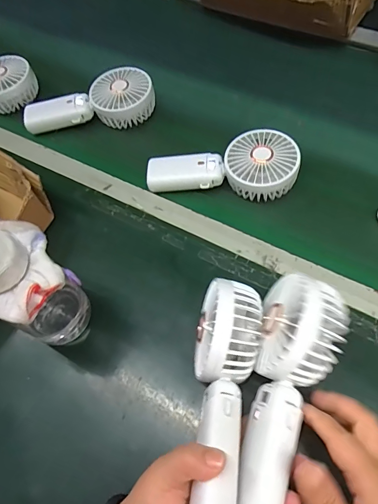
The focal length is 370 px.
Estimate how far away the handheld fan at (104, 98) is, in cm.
54.0
